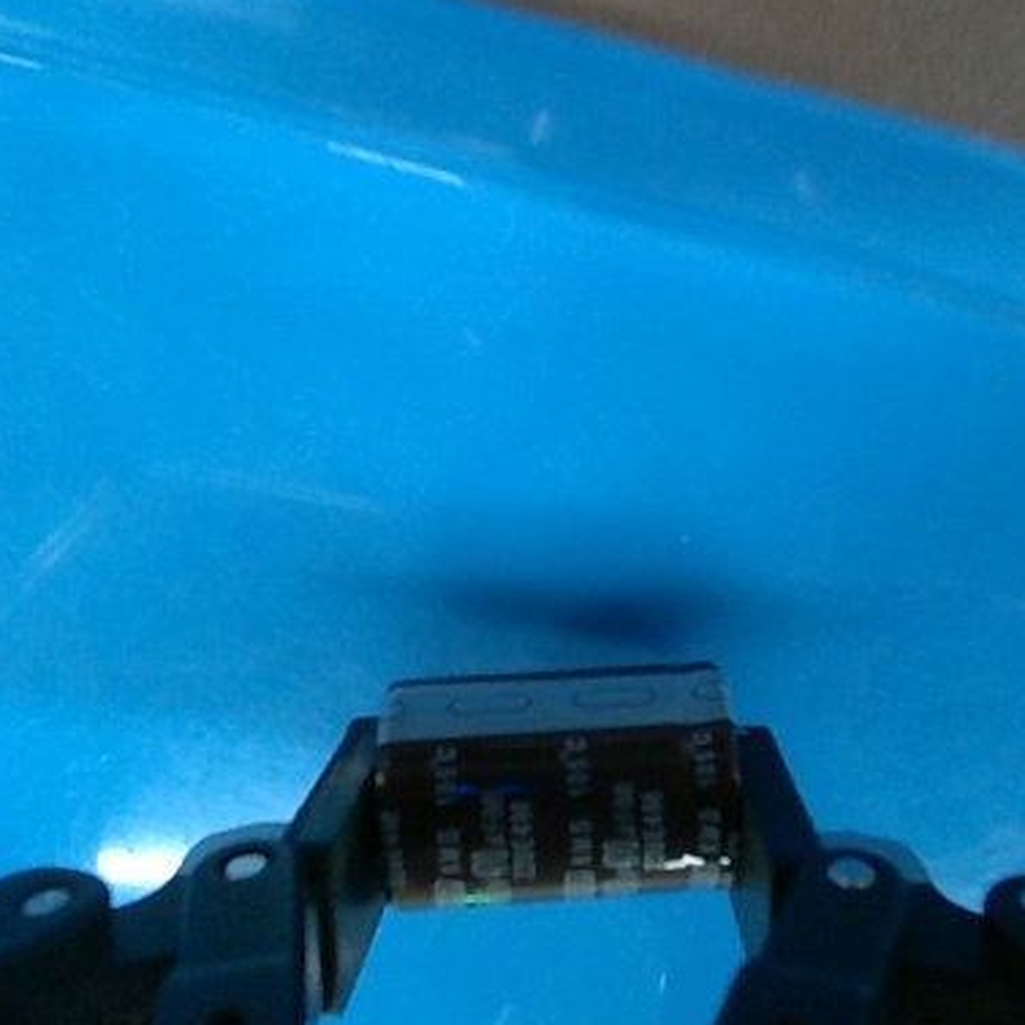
For the small dark cylindrical capacitor, the stationary target, which direction must the blue tray near [267, 333] be moved horizontally in the image? -> right
Compared with the blue tray near [267, 333], is the small dark cylindrical capacitor down or up in the picture? -> down
Is the small dark cylindrical capacitor too wide to fit in the gripper, which opens to 0.046 m? -> nope
